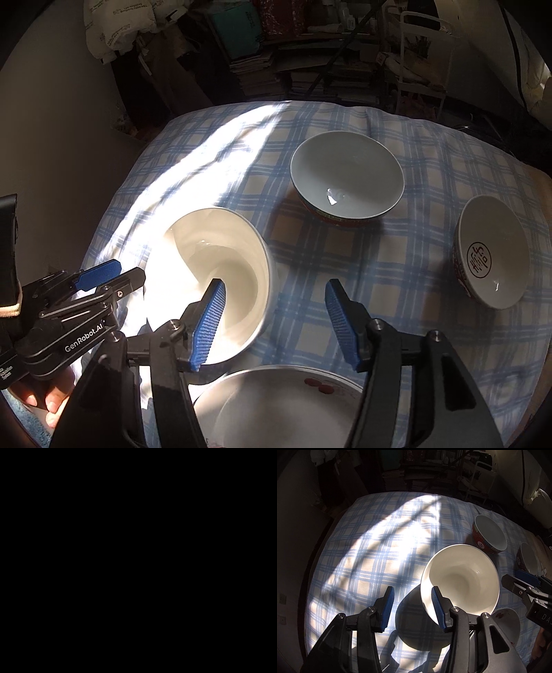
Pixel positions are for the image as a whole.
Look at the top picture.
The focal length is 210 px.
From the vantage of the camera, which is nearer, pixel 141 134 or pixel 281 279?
pixel 281 279

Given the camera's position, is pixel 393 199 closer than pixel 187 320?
No

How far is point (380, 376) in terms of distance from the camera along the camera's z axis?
4.6cm

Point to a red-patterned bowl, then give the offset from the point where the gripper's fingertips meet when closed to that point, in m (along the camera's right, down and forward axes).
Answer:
[346, 178], offset (0.078, -0.091, 0.095)

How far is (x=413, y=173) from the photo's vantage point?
0.713ft

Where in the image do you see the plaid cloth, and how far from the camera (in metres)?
[431,155], 0.220 metres

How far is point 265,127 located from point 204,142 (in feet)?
0.39

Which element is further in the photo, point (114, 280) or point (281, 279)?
point (281, 279)

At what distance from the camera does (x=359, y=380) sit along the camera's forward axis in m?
0.15

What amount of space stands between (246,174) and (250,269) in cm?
13.3

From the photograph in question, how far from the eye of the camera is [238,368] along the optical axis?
0.593ft

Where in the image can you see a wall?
(52, 155)

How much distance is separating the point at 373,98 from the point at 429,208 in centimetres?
84.0

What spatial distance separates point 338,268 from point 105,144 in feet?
4.13

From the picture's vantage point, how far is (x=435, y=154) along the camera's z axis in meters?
0.22

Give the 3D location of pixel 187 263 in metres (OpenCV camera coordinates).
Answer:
(-0.094, 0.038, 0.212)

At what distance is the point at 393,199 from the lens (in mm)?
175

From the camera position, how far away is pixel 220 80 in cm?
82.3

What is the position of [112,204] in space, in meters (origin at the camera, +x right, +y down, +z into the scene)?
(-0.383, -0.058, 0.389)

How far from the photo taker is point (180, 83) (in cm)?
75.5

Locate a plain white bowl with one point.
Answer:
(221, 276)
